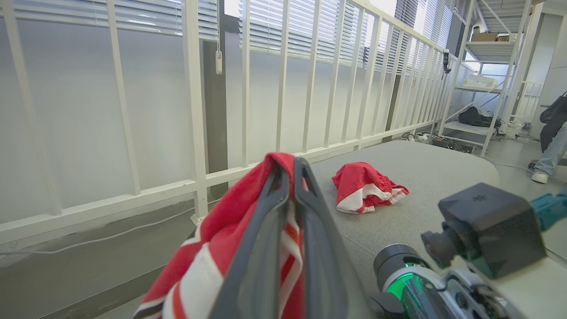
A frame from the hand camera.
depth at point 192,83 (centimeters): 69
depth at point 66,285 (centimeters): 54
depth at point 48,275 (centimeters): 56
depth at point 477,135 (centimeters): 243
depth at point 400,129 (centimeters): 210
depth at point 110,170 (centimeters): 80
